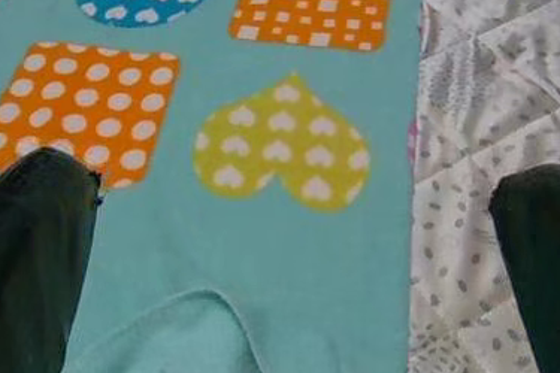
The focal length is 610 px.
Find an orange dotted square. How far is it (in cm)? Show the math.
Pixel: (88, 102)
Endpoints: (0, 99), (162, 124)
Size in pixels = sqrt((162 - 0)**2 + (124 - 99)**2) = 164 px
Physical size ~ 13.4 cm
Depth = focal length * physical size / size in pixels = 610 * 13.4 / 164 = 49.8 cm
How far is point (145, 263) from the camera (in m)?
0.39
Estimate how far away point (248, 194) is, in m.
0.42
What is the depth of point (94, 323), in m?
0.37
